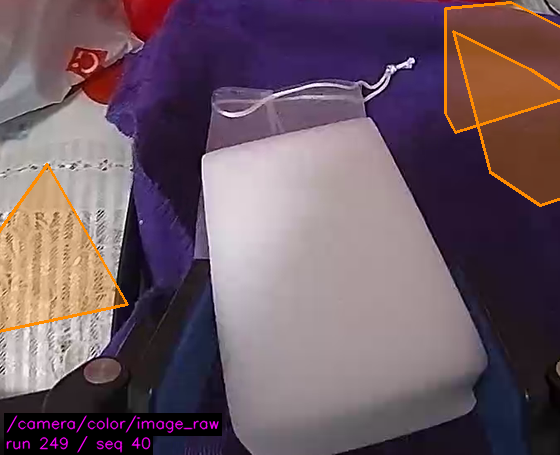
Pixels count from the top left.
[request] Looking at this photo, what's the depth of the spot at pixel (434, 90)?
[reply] 24.6cm
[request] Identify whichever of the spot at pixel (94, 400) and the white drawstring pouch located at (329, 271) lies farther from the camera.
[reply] the white drawstring pouch located at (329, 271)
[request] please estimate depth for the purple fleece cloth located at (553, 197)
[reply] 22.0cm
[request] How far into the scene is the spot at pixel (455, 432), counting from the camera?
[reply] 15.0cm
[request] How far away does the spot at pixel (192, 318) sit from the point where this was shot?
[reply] 10.0cm
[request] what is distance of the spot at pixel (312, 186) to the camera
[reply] 12.0cm
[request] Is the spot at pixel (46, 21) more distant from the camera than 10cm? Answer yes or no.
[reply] yes
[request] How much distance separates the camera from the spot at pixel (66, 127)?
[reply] 24.4cm
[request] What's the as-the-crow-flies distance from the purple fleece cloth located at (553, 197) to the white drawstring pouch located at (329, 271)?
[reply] 16.7cm
